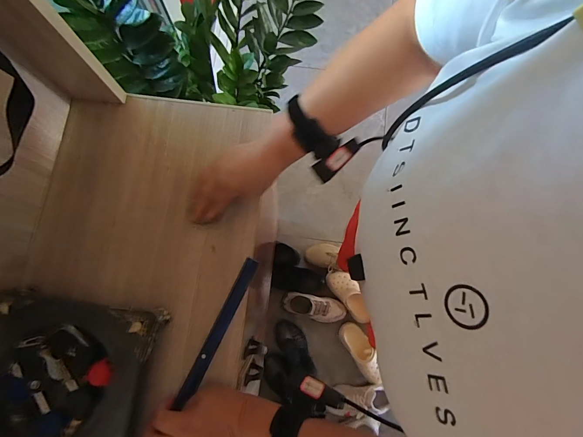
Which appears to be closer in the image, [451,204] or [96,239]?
[451,204]

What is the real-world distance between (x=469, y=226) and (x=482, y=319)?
0.048 meters

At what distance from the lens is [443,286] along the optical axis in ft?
0.612

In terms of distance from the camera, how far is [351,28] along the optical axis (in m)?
1.565

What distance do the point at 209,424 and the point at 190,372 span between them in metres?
0.067

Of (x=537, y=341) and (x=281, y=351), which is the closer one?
(x=537, y=341)

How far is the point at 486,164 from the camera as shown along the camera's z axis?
16.5 centimetres

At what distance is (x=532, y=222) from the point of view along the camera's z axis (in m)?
0.150

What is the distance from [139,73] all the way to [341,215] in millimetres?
958

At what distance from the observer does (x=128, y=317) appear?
1.320 ft

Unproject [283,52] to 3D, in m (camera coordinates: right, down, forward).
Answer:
(-0.018, -0.376, 0.747)

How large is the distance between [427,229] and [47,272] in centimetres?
52.3

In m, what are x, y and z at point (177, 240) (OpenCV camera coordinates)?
(-0.168, 0.033, 0.490)

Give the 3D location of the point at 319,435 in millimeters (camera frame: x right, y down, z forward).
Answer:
(30, 238, 361)

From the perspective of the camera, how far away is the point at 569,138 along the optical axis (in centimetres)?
13.7

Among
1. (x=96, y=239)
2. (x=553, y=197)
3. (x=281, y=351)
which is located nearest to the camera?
(x=553, y=197)

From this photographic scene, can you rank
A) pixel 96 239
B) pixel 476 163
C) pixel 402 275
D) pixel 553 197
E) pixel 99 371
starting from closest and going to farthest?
pixel 553 197
pixel 476 163
pixel 402 275
pixel 99 371
pixel 96 239

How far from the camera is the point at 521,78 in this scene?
146 millimetres

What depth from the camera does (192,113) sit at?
0.519m

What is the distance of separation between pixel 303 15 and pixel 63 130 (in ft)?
1.606

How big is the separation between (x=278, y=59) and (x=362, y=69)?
1.523 feet

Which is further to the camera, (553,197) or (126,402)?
(126,402)

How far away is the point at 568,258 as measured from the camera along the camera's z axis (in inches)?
5.48
